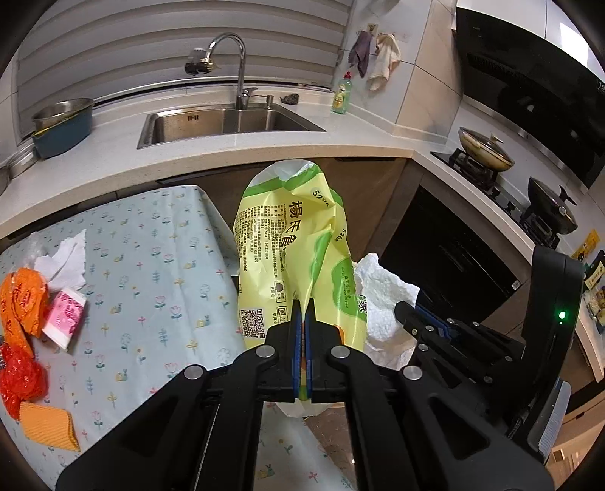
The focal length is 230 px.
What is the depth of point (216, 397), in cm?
6.6
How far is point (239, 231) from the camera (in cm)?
15.8
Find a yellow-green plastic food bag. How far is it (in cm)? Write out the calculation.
Position in the image: (290, 220)
Opposite edges: (240, 260), (350, 253)
Size in pixels = √((350 − 240)² + (260 − 253)²) = 110 px
Real size ≈ 7.3 cm
Depth = focal length × real size ÷ size in pixels = 230 × 7.3 ÷ 110 = 15.3 cm
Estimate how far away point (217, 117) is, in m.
0.813
